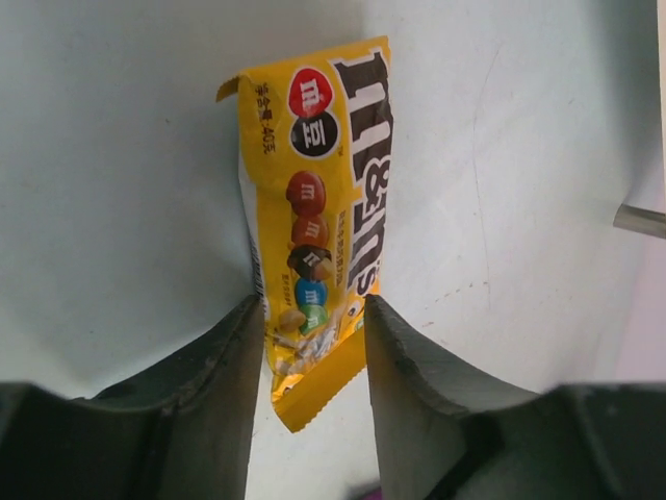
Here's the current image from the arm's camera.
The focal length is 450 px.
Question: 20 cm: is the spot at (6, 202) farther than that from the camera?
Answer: No

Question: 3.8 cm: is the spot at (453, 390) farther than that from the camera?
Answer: Yes

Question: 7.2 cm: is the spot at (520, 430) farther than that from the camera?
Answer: No

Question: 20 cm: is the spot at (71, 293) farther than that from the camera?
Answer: No

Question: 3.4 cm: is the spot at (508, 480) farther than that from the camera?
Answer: Yes

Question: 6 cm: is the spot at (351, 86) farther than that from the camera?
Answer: Yes

